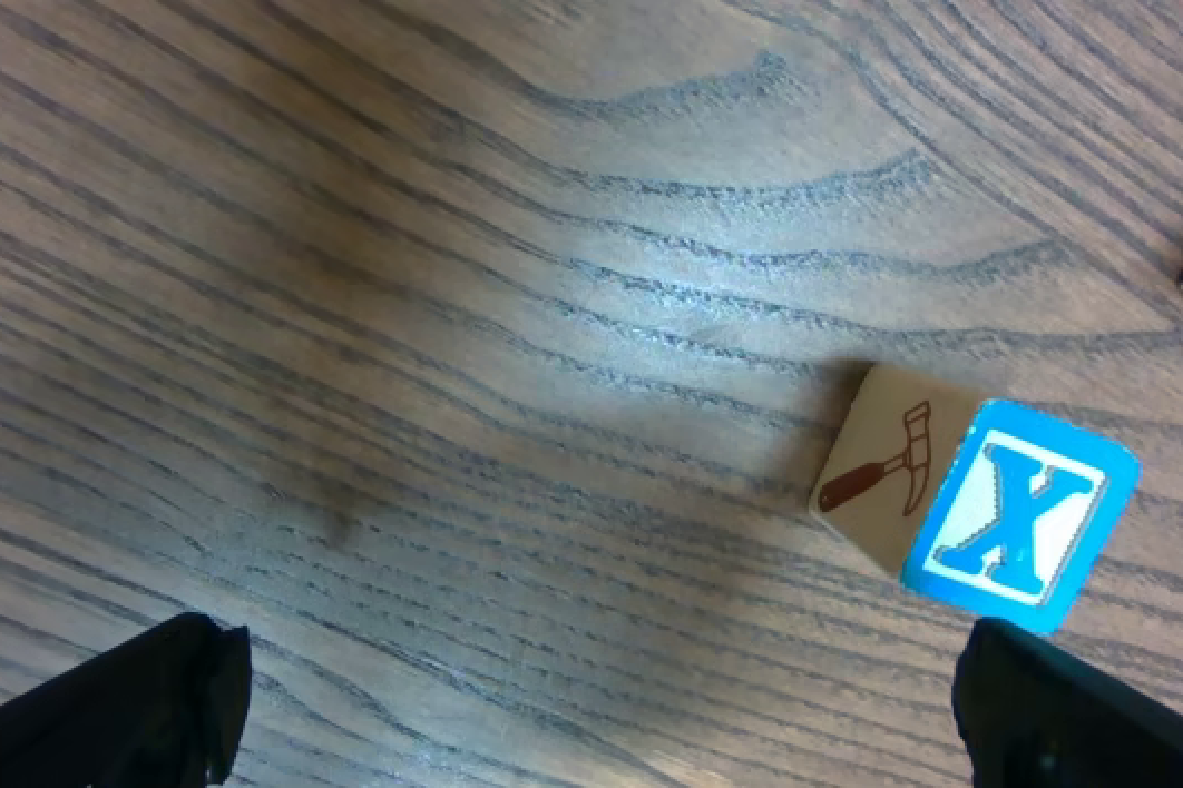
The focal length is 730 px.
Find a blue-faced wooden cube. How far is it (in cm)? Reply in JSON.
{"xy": [970, 488], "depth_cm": 10.4}
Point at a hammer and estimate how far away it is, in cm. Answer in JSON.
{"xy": [847, 486], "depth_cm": 12.5}
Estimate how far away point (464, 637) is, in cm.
13.2
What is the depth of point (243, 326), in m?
0.116
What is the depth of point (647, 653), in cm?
13.7
